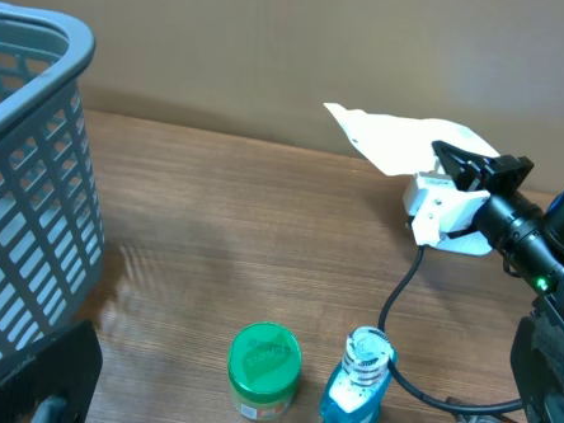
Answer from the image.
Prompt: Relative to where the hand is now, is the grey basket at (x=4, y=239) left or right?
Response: left

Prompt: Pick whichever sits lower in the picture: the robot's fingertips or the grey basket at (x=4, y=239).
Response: the robot's fingertips

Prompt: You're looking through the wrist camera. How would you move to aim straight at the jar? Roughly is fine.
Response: 40 mm left; 215 mm down

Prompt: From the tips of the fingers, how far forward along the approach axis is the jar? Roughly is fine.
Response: 197 mm

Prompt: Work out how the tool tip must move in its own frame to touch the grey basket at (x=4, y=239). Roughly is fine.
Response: 221 mm left; 88 mm down; 182 mm forward

